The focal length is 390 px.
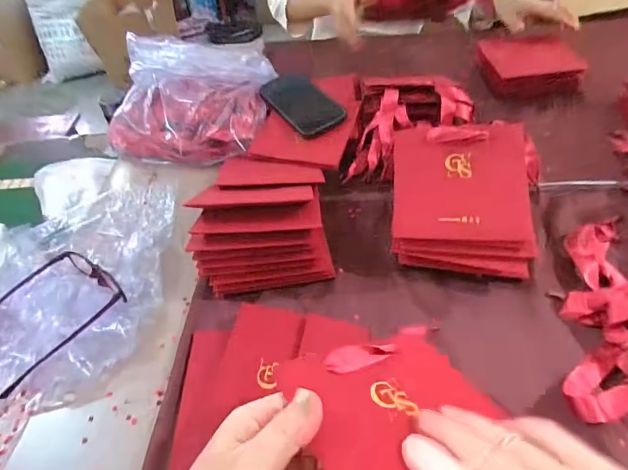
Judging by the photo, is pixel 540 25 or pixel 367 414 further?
pixel 540 25

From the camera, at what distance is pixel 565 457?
205 mm

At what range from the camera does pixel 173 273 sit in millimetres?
472

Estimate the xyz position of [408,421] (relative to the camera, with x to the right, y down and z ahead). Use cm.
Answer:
(6.0, 12.0, 25.3)

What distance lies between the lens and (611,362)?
37.6cm

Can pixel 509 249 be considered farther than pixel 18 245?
No

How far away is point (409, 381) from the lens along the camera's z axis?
0.29 m

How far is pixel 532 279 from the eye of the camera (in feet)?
1.46

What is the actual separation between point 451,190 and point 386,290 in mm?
136

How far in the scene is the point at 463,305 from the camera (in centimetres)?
42.9

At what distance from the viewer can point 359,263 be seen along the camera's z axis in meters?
0.47

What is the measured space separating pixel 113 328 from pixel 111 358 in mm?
32

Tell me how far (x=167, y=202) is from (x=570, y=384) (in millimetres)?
524

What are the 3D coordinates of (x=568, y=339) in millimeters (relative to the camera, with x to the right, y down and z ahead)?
(250, 103, 393)

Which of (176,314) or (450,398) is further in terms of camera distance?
(176,314)

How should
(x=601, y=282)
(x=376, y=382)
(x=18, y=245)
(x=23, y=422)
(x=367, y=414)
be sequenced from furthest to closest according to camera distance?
(x=18, y=245) > (x=601, y=282) > (x=23, y=422) > (x=376, y=382) > (x=367, y=414)

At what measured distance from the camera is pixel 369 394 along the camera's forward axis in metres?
0.27

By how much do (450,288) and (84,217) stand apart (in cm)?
49.8

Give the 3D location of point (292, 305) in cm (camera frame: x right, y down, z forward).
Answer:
(-2.5, 8.0, 43.9)

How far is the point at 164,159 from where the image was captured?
2.035 feet

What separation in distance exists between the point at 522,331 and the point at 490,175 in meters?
0.17

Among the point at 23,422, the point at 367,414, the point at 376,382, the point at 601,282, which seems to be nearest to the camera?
the point at 367,414

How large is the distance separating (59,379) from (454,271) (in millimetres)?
444
